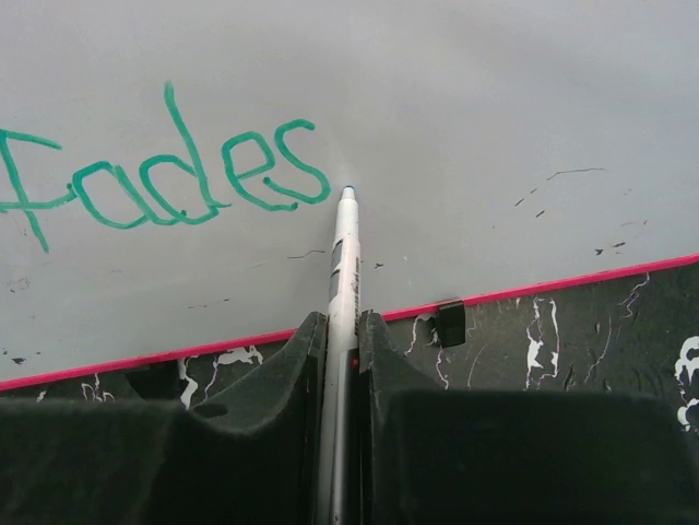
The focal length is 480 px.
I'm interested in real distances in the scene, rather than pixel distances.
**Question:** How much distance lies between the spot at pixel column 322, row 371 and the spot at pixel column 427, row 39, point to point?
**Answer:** about 0.102 m

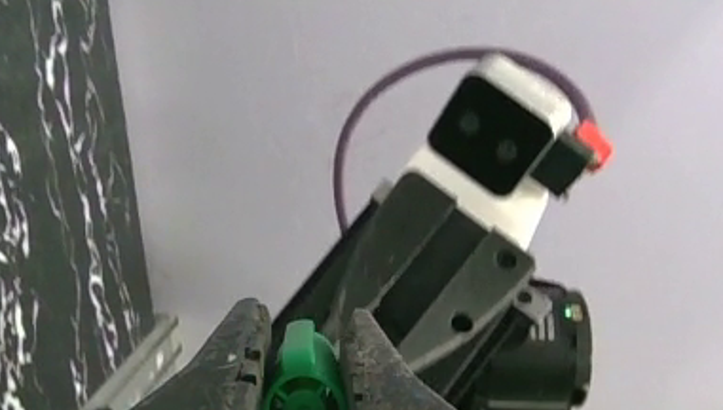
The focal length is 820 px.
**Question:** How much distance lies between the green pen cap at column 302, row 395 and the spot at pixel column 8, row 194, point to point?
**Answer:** about 0.454 m

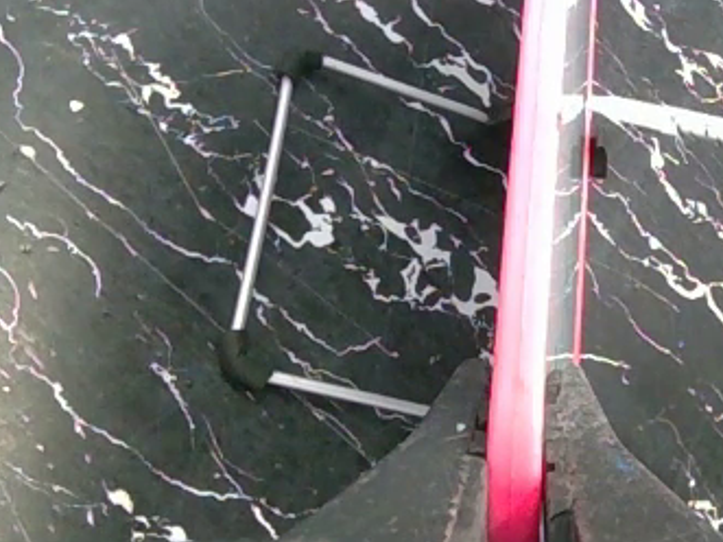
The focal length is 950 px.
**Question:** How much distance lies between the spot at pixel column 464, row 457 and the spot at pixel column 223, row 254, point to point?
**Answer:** about 0.287 m

